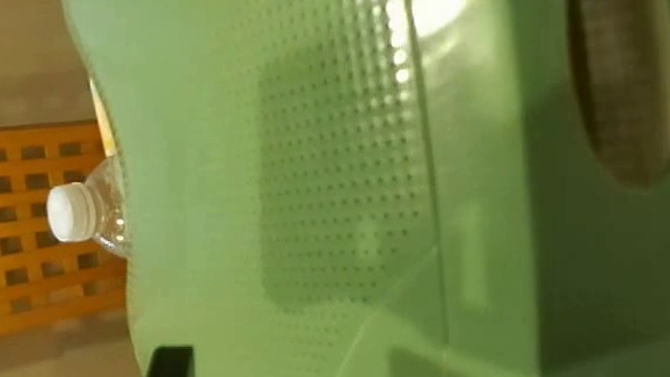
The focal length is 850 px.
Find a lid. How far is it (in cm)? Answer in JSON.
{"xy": [68, 203], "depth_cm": 40.9}
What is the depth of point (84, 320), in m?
1.81
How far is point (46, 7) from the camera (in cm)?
180.2
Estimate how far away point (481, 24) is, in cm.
13.2
